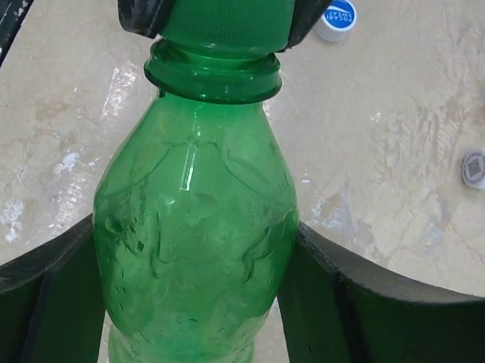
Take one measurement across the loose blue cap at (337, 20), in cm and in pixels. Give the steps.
Real span: about 3.4 cm
Edge pixels: (324, 40), (351, 2)
Span in the image = sqrt((351 - 324)^2 + (40 - 2)^2) = 47 px
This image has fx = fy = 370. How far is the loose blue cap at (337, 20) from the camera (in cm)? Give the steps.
Distance from the camera = focal length * real span / span in the image = 370 * 3.4 / 47 = 26.8 cm
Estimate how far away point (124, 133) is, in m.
0.264
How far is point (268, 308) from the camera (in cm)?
11.4
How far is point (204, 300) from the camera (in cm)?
9.8
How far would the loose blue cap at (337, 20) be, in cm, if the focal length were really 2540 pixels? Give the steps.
Distance from the camera = focal length * real span / span in the image = 2540 * 3.4 / 47 = 183.7 cm
